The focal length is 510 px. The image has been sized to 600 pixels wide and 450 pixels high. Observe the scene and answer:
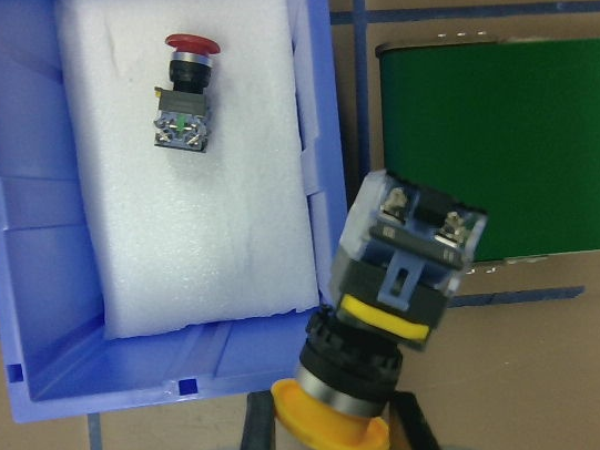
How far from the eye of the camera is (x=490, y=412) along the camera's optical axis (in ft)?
1.462

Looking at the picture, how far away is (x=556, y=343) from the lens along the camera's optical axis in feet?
1.465

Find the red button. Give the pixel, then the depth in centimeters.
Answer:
[185,94], 36.0 centimeters

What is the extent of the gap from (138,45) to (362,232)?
0.307m

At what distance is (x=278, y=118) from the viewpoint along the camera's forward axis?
393mm

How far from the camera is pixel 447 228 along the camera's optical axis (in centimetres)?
14.9

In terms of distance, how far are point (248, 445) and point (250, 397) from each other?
0.093 feet

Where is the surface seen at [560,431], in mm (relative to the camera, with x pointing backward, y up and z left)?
(-451, -182, -229)

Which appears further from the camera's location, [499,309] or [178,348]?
[499,309]

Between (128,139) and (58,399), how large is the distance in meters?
0.192

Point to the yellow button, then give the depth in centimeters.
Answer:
(393, 293), 14.6 centimeters

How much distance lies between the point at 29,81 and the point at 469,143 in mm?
296

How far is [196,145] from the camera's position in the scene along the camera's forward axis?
36.3 centimetres

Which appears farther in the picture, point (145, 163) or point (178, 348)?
point (145, 163)

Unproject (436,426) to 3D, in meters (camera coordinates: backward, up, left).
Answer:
(-0.443, -0.175, -0.118)

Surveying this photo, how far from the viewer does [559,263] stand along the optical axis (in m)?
0.443

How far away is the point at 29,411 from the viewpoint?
0.285 metres

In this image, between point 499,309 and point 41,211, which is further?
point 499,309

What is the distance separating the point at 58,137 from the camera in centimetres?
36.4
